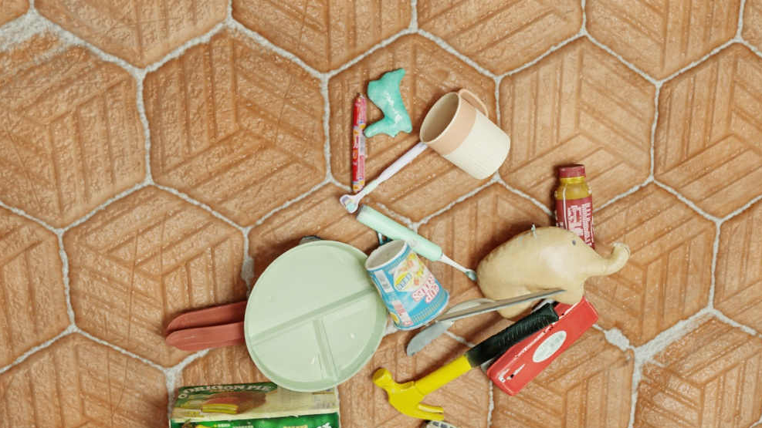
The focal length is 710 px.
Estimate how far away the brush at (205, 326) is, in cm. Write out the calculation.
Opposite edges: (165, 338), (243, 322)
Actual size parallel to the image plane: about 11.7 cm
Apparent size = sqrt((243 - 165)^2 + (338 - 322)^2) = 80 px
Distance = focal length * actual size / apparent size = 710 * 11.7 / 80 = 103.8 cm
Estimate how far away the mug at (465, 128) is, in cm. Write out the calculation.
Opposite edges: (431, 107), (505, 159)
Actual size parallel to the image plane: about 13.0 cm
Apparent size = sqrt((505 - 431)^2 + (159 - 107)^2) = 90 px
Distance = focal length * actual size / apparent size = 710 * 13.0 / 90 = 102.6 cm
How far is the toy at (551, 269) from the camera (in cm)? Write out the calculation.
Opposite edges: (477, 284), (628, 246)
Actual size parallel to the image plane: about 23.4 cm
Apparent size = sqrt((628 - 477)^2 + (284 - 246)^2) = 156 px
Distance = focal length * actual size / apparent size = 710 * 23.4 / 156 = 106.5 cm
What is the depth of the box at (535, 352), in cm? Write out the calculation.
Opposite edges: (497, 385), (589, 301)
Actual size parallel to the image plane: about 20.2 cm
Apparent size = sqrt((589 - 497)^2 + (385 - 301)^2) = 125 px
Distance = focal length * actual size / apparent size = 710 * 20.2 / 125 = 114.7 cm
